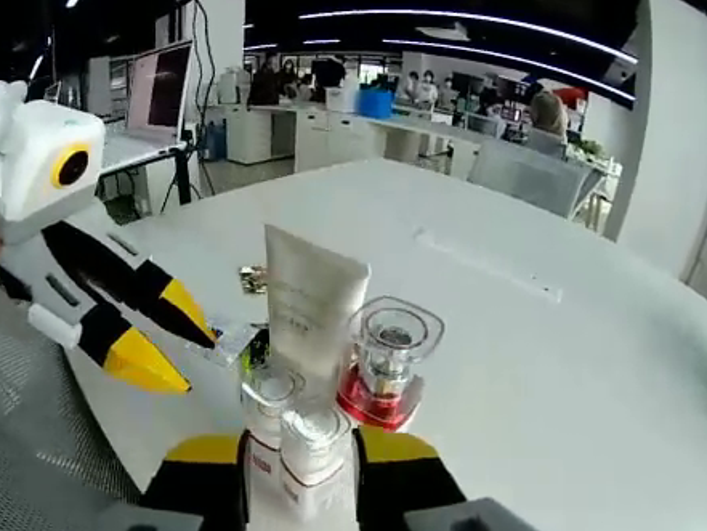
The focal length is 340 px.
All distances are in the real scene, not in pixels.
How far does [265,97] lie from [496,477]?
3.874 metres

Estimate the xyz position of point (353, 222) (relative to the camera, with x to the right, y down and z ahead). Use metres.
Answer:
(0.001, -0.084, 0.658)

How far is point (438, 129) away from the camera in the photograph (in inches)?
103.68

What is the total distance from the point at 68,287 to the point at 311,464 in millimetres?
156

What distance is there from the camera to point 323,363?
0.540 feet

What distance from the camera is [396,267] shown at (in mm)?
522

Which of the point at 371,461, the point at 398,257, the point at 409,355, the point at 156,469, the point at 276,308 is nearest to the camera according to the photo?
the point at 371,461

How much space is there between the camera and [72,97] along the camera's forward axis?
3142 mm

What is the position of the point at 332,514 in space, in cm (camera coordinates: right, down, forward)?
(-0.8, 18.0, 19.7)

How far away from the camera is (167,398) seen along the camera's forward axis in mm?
259

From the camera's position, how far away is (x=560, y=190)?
99.9 centimetres

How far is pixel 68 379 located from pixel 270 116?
376.5cm

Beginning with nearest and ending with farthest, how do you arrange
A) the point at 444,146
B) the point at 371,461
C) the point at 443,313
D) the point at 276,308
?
the point at 371,461, the point at 276,308, the point at 443,313, the point at 444,146

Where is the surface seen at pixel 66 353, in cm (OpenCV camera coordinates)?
(-31.9, 9.9, 26.8)

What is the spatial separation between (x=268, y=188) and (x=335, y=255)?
70.8cm

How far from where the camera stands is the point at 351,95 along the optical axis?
278.3 centimetres

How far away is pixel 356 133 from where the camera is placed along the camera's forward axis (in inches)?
105.92

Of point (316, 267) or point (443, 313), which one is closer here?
point (316, 267)

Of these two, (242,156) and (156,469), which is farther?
(242,156)

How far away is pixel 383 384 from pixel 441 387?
0.207 metres

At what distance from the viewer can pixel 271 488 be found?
208mm

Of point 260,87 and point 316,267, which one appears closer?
point 316,267

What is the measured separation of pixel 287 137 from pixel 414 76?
2884 millimetres
